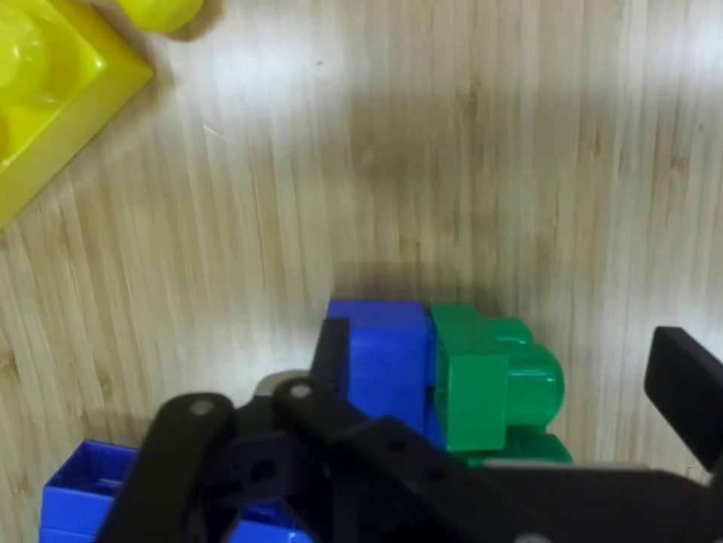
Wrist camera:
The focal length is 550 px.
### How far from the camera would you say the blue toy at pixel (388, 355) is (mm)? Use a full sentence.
Looking through the camera, the blue toy at pixel (388, 355) is about 179 mm away.

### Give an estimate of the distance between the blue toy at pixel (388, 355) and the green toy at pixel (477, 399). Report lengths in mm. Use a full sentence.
The Euclidean distance from the blue toy at pixel (388, 355) to the green toy at pixel (477, 399) measures 32 mm.

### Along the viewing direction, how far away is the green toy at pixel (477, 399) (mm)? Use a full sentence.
The z-distance from the camera to the green toy at pixel (477, 399) is 167 mm.

